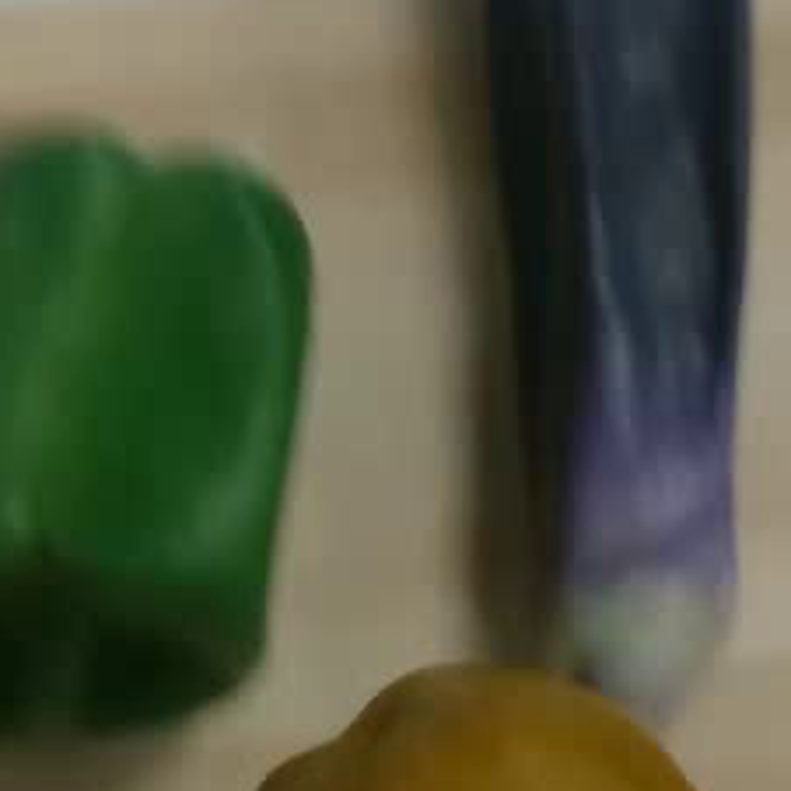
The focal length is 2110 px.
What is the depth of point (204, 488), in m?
0.291
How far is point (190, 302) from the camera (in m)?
0.301
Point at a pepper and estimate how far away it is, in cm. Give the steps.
Pixel: (57, 530)
Edges: (27, 733), (114, 137)
Size in the image = sqrt((114 - 27)^2 + (733 - 137)^2) = 602 px
Actual size ≈ 8.9 cm
Distance = focal length * actual size / size in the image = 2110 * 8.9 / 602 = 31.2 cm
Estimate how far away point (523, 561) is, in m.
0.340
